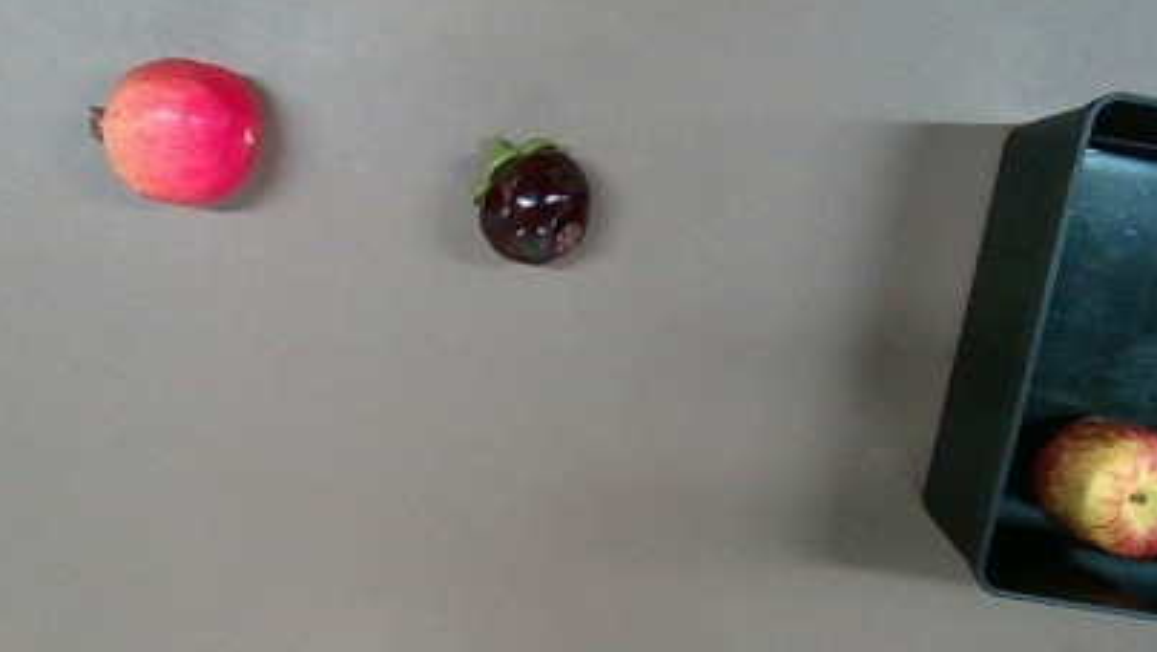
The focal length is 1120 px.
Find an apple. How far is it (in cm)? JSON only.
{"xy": [1115, 483], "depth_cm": 56.4}
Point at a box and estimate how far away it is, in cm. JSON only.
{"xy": [1146, 291], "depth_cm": 61.0}
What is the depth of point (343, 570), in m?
0.663
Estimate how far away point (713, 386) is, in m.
0.631
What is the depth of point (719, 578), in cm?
65.2
